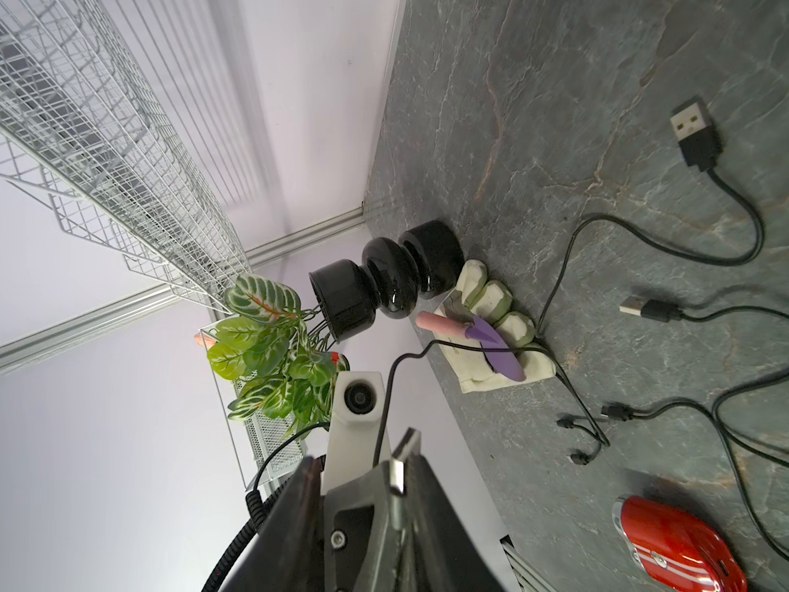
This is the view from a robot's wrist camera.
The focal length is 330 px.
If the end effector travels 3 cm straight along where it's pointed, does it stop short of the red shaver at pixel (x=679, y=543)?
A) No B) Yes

B

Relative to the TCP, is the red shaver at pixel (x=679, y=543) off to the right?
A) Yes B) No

A

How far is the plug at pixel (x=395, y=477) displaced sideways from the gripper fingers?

0.9 cm to the right

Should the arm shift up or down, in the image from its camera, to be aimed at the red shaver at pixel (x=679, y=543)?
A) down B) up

A

